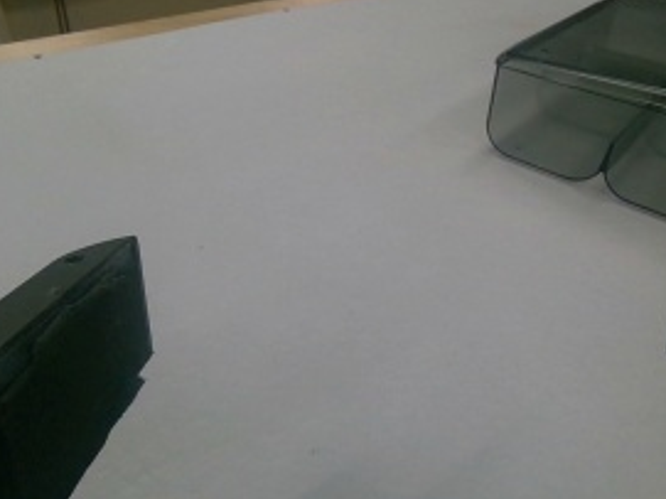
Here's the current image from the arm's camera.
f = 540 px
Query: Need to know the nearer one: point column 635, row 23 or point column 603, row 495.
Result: point column 603, row 495
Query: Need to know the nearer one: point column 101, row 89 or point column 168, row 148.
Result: point column 168, row 148
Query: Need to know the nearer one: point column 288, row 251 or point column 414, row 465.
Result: point column 414, row 465
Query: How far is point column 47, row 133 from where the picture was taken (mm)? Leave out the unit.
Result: 287
